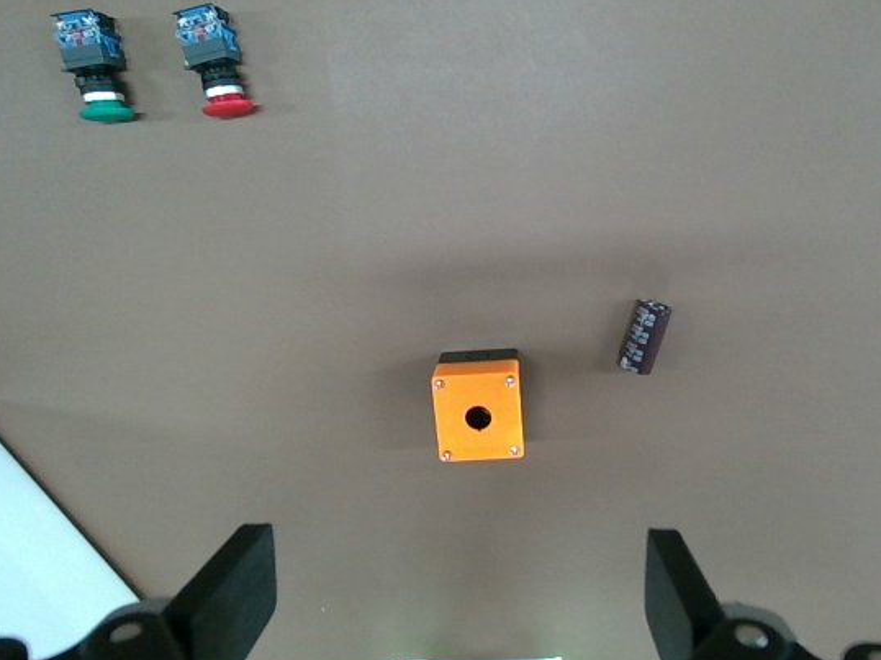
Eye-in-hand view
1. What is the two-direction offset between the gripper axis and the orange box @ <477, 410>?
Left 0.012 m; down 0.066 m.
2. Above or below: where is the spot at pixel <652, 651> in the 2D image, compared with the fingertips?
Below.
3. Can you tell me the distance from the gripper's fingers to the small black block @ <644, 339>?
0.406 m.
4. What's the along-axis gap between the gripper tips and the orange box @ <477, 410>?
0.371 m.
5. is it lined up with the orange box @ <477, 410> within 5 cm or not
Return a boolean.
False
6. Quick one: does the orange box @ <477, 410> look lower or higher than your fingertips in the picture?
Higher.
